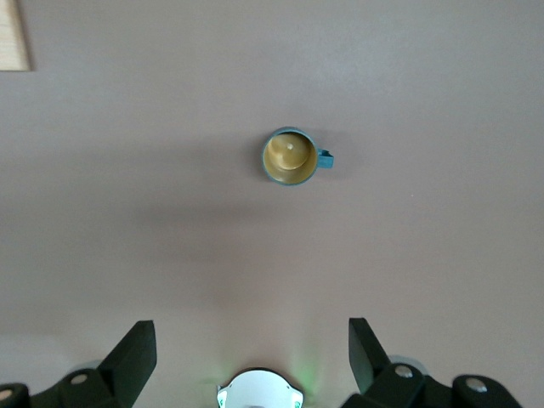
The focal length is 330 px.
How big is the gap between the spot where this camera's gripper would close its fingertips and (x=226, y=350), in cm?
60.5

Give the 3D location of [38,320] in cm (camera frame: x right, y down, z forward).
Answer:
(-51.0, 24.8, 70.5)

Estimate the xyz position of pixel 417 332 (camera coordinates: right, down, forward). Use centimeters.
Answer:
(29.3, 26.0, 66.7)

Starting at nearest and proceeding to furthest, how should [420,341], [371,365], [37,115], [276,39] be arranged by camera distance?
[371,365] < [276,39] < [37,115] < [420,341]

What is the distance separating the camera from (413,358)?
0.687 meters

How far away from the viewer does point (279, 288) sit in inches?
25.65

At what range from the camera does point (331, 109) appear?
543mm

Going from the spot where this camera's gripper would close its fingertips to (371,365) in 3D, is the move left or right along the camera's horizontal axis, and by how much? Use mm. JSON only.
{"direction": "right", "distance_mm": 45}

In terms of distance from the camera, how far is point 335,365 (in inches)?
27.65

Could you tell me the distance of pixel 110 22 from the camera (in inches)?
20.41

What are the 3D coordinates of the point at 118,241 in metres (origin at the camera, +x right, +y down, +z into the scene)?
(-0.303, 0.071, 0.638)

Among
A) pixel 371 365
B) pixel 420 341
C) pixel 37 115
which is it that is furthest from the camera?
pixel 420 341

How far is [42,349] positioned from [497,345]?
0.980 metres

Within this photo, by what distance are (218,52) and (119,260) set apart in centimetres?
43.5

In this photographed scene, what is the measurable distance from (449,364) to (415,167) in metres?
0.436

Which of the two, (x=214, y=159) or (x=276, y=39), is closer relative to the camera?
(x=276, y=39)

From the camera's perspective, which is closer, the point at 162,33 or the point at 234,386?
the point at 162,33

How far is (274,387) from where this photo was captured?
2.247 ft

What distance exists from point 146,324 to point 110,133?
51.2 centimetres

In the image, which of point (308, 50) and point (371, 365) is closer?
point (371, 365)

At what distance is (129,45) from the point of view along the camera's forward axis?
0.527 m

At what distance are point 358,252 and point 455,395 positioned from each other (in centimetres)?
53.5

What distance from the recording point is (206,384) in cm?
73.9

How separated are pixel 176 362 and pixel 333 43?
2.322ft

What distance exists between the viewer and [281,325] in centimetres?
67.8

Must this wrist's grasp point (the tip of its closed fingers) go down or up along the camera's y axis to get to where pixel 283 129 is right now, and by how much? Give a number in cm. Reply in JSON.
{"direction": "up", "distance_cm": 18.2}

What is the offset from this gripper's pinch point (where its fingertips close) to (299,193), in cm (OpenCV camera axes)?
(5.6, -8.1, 42.6)
